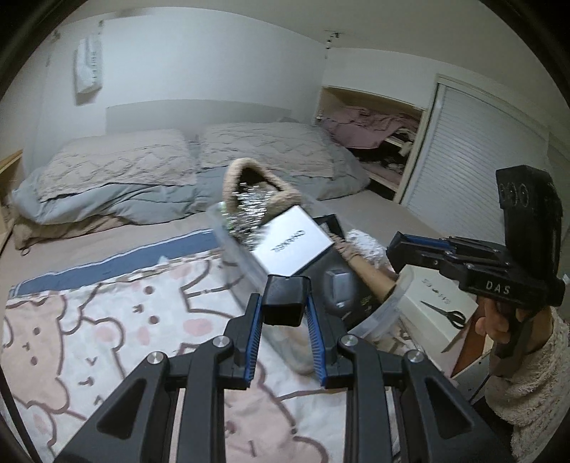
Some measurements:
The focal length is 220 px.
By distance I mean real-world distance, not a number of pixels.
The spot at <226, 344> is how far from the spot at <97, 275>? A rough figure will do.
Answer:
Around 590 mm.
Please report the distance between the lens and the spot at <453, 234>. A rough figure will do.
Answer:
Around 911 mm.
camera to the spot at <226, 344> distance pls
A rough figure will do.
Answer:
Around 77 mm.
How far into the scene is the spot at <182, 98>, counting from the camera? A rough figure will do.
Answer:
Around 872 mm.
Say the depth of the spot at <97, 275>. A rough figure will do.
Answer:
Around 424 mm.
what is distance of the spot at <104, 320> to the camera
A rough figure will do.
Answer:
Around 348 mm.
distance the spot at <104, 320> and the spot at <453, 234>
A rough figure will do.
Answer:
Around 1446 mm.
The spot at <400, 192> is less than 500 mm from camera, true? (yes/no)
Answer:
No.
